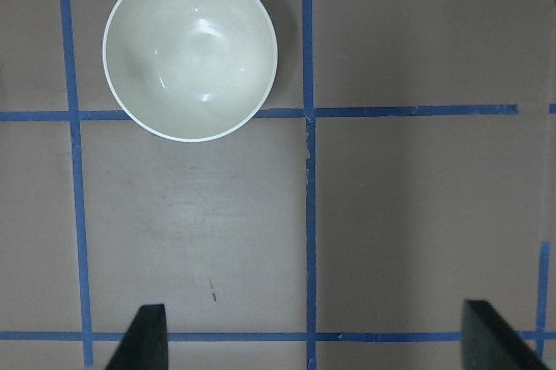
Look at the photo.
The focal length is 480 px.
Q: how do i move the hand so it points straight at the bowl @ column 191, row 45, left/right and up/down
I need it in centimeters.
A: 9.8 centimetres to the left, 11.5 centimetres up
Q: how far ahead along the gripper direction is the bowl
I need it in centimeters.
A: Approx. 33.7 centimetres
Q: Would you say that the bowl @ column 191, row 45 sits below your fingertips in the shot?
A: No
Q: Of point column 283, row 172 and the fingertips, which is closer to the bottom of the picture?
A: The fingertips
